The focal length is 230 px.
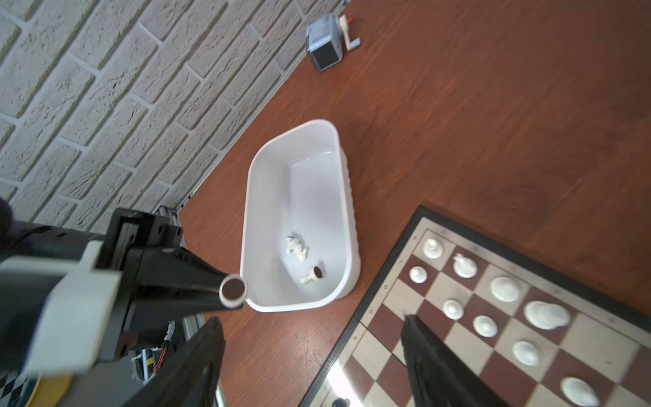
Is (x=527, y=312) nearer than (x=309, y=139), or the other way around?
(x=527, y=312)

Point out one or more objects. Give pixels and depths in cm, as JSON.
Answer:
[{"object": "tub", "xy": [299, 183], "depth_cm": 40.8}]

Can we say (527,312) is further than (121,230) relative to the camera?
Yes

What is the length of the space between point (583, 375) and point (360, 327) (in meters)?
0.173

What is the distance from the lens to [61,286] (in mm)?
98

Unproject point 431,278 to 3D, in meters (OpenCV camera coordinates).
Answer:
(0.127, 0.080, 0.242)

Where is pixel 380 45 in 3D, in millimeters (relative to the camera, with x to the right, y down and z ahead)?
(129, -270, 430)

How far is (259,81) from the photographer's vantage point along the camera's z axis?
0.600 metres

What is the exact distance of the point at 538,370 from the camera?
0.600 ft

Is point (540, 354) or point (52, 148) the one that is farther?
point (52, 148)

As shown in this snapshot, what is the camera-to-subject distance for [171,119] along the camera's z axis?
1.754ft

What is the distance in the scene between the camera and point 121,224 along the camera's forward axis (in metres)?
0.170

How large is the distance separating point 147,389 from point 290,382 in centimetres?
29.2

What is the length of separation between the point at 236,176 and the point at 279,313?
297mm

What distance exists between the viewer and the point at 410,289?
24.9 cm

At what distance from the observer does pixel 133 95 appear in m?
0.471

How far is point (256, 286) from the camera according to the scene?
31.6 centimetres

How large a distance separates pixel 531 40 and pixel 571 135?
0.462 ft
